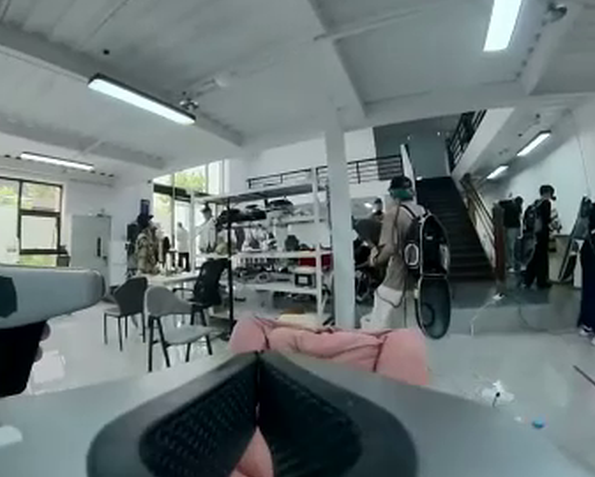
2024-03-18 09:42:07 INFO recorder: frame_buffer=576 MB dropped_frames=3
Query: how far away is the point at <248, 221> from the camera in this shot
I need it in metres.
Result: Maybe 3.25 m.
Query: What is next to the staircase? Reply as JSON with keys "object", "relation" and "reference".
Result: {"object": "railing", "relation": "next to", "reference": "staircase"}
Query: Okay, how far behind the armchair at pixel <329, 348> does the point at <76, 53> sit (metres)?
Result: It's 0.70 m deeper.
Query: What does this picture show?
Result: A bright indoor workspace with chairs, loaded shelves, a staircase and several people standing around, seen past dark gripper parts in the foreground.
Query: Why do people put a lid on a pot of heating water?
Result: A lid traps heat and steam, so the water boils sooner.
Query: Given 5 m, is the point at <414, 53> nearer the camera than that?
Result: Yes.
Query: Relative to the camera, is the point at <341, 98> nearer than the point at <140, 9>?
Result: No.
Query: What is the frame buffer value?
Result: The frame buffer is 576 MB.
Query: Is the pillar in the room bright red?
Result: No, the pillar is white.
